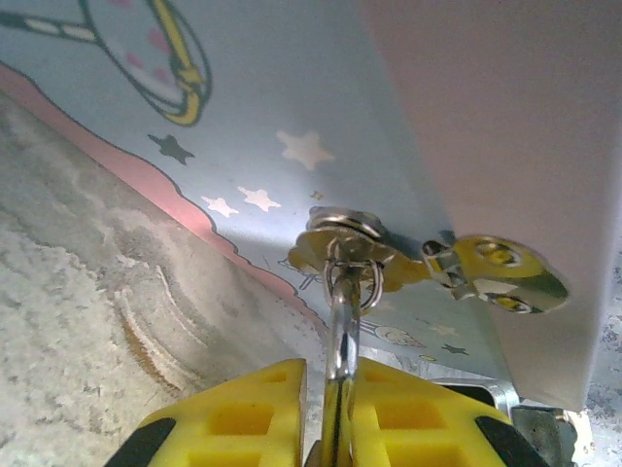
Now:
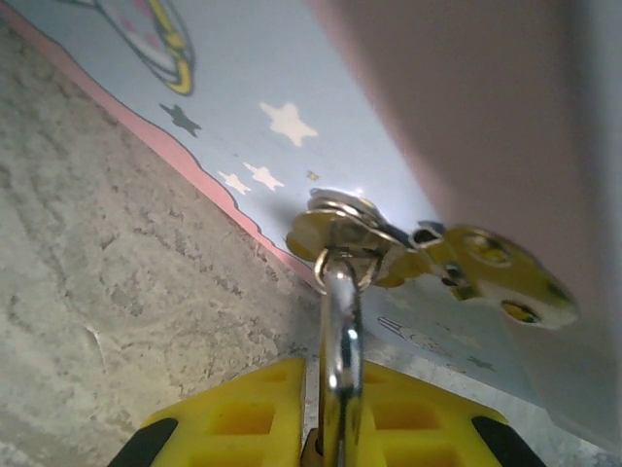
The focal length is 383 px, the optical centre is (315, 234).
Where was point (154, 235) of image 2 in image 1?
[62, 421]
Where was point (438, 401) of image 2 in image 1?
on the gripper
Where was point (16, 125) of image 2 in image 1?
out of view
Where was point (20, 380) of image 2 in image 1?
out of view
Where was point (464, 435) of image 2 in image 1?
on the gripper
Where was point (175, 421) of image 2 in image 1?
on the gripper
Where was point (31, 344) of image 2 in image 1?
out of view
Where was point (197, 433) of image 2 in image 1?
on the gripper
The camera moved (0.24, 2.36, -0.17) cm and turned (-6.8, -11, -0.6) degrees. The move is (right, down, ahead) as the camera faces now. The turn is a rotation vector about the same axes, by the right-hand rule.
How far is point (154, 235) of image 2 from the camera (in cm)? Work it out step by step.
In image 1: (62, 421)
Lens distortion: small
Corrected for the turn = (62, 421) rotated by (6.8, 11, 0.6) degrees = (164, 351)
Shift in y = 351 - 235 = 116 px
Pixels from centre = 351 - 234 = 117 px
Depth = (focal length * move down - pixels from centre * move ahead) / shift = (383 * 2.36 - 117 * (-0.17)) / 116 = (903.88 - (-19.89)) / 116 = 923.77 / 116 = 8.0 cm
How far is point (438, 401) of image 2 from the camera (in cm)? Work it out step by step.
In image 1: it moves with the camera, so can't triangulate
Depth: about 6.7 cm
